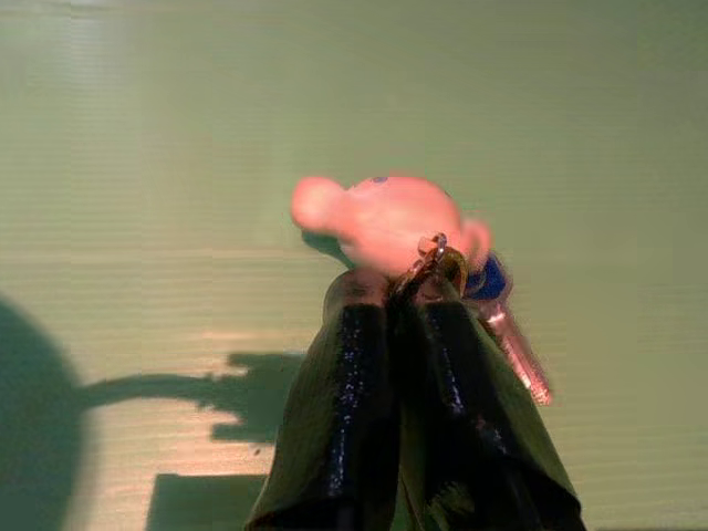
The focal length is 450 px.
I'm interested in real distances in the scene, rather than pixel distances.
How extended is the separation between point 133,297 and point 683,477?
14.2cm

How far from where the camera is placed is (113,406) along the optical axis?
10.3cm

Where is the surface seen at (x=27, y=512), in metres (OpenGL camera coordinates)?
(-0.067, -0.051, -0.092)

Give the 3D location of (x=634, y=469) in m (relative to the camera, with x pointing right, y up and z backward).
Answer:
(0.066, -0.049, -0.106)

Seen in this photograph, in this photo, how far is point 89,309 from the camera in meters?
0.113

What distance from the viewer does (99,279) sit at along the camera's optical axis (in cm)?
11.7

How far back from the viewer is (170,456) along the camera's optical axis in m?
0.099

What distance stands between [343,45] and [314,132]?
49 millimetres

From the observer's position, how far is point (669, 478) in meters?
0.106

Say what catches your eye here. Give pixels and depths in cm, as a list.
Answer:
- keys (487, 282): 11.9 cm

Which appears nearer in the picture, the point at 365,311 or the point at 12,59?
the point at 365,311

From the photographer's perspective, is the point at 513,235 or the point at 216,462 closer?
the point at 216,462

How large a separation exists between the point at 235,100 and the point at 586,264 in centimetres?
12.5

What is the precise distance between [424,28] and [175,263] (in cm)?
13.9

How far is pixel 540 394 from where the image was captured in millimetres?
111

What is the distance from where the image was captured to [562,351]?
0.386 ft

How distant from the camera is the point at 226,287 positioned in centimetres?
11.9

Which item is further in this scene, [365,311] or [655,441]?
[655,441]
